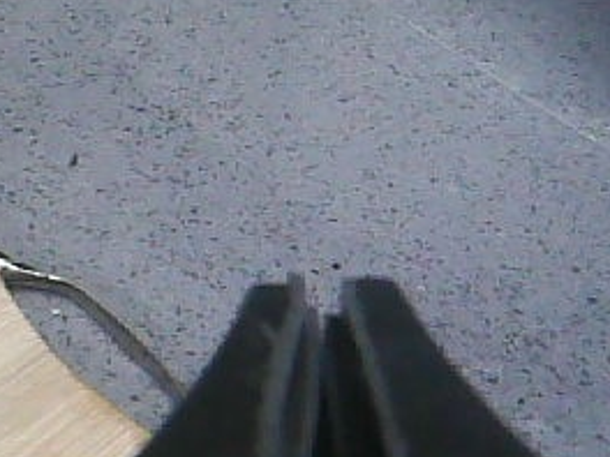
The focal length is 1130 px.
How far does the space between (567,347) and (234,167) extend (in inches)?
5.12

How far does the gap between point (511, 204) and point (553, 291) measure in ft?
0.13

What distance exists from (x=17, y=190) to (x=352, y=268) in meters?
0.12

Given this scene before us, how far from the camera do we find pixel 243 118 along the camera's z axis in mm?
423

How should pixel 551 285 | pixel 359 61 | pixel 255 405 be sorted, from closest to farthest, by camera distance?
pixel 255 405 → pixel 551 285 → pixel 359 61

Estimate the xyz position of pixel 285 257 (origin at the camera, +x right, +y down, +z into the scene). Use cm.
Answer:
(-0.7, 1.0, 38.4)

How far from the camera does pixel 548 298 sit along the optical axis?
1.271 feet

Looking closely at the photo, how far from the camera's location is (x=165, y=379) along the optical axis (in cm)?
34.5

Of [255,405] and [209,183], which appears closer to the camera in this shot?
[255,405]

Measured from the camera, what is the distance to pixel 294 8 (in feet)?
1.54

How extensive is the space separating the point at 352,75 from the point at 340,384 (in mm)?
341

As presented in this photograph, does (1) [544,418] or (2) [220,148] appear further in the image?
(2) [220,148]

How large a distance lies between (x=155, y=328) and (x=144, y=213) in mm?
47

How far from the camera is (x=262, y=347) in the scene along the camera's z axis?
10.7 centimetres

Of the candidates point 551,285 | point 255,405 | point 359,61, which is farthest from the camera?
point 359,61

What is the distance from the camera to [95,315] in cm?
35.7

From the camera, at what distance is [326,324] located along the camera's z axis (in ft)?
0.41

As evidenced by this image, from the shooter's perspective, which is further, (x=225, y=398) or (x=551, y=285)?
(x=551, y=285)

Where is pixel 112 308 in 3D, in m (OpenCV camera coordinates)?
(-0.061, 0.025, 0.363)

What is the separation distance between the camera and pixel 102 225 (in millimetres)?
384

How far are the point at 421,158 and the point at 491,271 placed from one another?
2.13 inches

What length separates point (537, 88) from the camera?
17.93 inches

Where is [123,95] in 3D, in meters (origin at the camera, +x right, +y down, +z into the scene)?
(-0.068, -0.050, 0.424)
